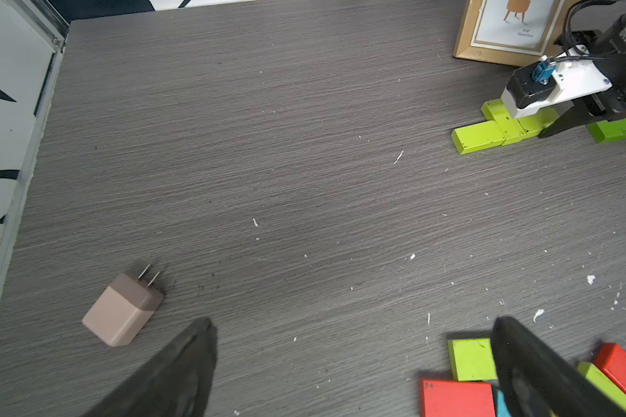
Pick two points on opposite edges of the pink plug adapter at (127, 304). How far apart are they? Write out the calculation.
True size ≈ 4.6 cm
Edges: (106, 287), (148, 320)
Size in pixels = √((148 - 106)² + (320 - 287)²) = 53 px
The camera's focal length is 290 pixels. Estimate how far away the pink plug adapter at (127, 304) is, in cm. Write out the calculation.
Distance from the camera = focal length × true size / size in pixels = 290 × 4.6 / 53 = 25.2 cm
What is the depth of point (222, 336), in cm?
26.8
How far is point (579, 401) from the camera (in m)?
0.062
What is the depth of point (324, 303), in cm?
28.3
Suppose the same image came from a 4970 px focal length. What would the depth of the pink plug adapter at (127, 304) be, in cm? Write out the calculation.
Distance from the camera = focal length × true size / size in pixels = 4970 × 4.6 / 53 = 431.4 cm
